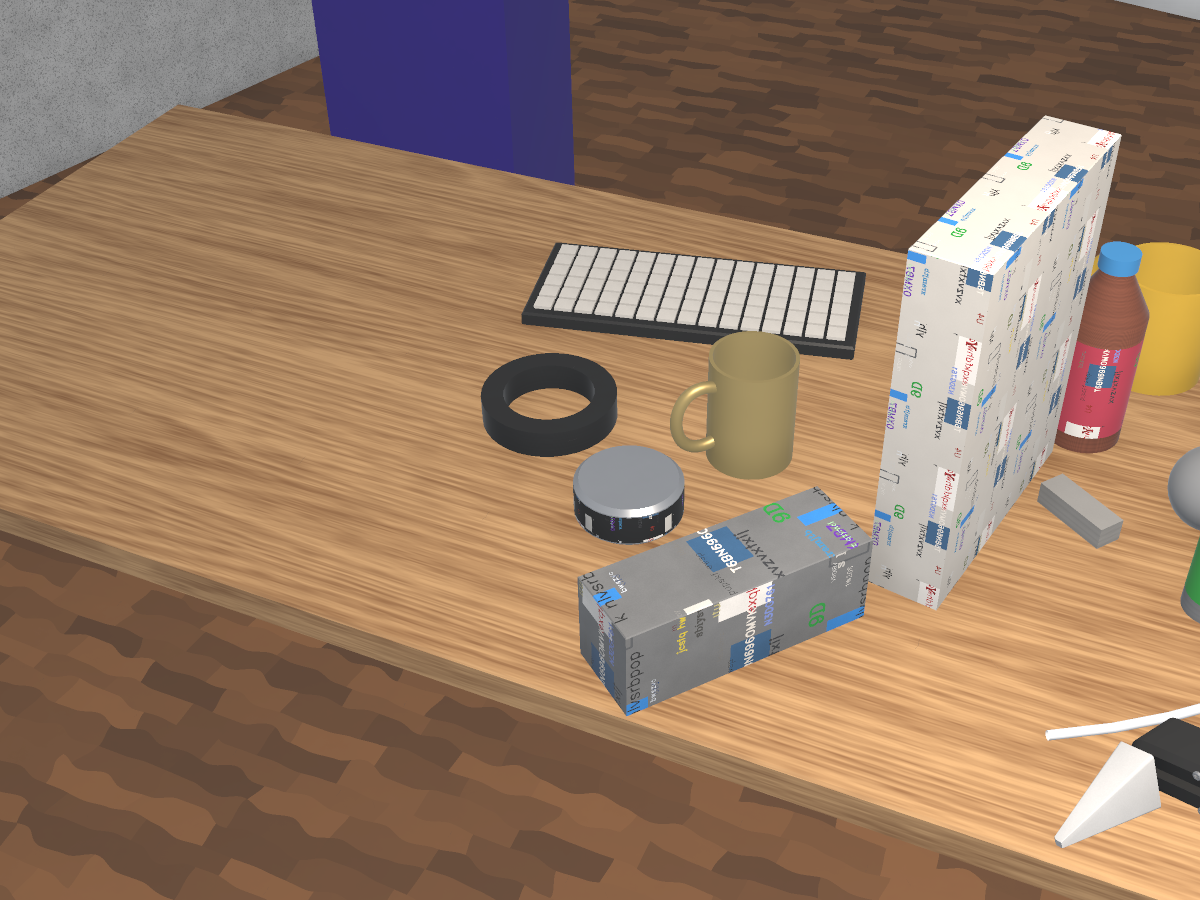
(1) How far would I have to move to get from the spot at pixel x=1077, y=336 to the can located at x=628, y=495 in a straight line in cm?
Solution: 36.2
(2) What distance separates the bottle located at x=1105, y=353 from the camera in cm?
Solution: 112.6
(3) Which object has the greater depth, the block located at x=1080, y=511 or the box located at x=722, y=598?
Solution: block
(4) I'd like the distance from the camera to the spot at pixel x=125, y=77. Measure in cm.
Solution: 318.7
(5) Check which of the can located at x=628, y=495 and the spot at pixel x=60, y=641 is farther from the camera.
Solution: spot at pixel x=60, y=641
(6) What depth does the camera see the spot at pixel x=1193, y=354 at in cm?
Solution: 122.3
(7) From the camera's point of view, which is nearer: the spot at pixel x=767, y=788 or the spot at pixel x=1077, y=336?
Solution: spot at pixel x=767, y=788
(8) Need depth of the spot at pixel x=916, y=521 from the camera. Measure in cm.
Solution: 101.5
